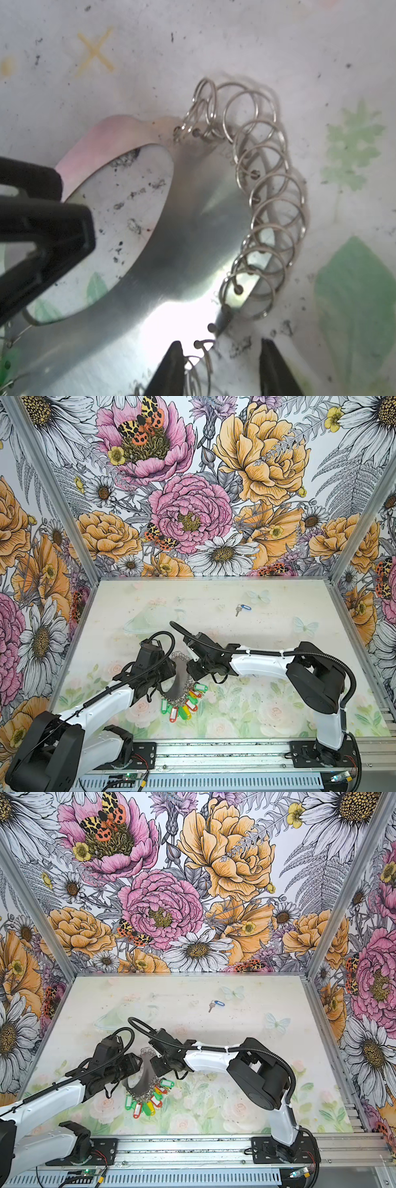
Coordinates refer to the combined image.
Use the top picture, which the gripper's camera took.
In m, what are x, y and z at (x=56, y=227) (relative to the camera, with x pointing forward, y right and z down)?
(0.080, -0.039, 0.008)

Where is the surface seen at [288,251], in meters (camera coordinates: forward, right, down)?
(0.111, 0.039, 0.022)

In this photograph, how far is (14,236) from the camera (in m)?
0.07

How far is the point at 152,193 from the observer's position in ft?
0.45

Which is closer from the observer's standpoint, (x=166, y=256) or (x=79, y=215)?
(x=79, y=215)

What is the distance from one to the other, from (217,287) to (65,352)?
8.9cm

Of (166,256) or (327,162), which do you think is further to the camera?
(166,256)

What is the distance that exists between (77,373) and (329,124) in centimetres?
16.5

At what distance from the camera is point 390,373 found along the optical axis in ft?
0.31

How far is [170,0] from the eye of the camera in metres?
0.14

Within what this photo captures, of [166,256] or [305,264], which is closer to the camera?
[305,264]

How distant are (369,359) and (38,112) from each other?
0.20 meters

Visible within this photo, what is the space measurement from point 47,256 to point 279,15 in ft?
0.42

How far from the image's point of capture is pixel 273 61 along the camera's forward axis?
120 mm

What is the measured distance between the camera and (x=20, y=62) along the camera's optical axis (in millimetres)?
173

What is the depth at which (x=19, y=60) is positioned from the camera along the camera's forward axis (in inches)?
6.83

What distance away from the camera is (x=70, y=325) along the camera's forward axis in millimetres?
146
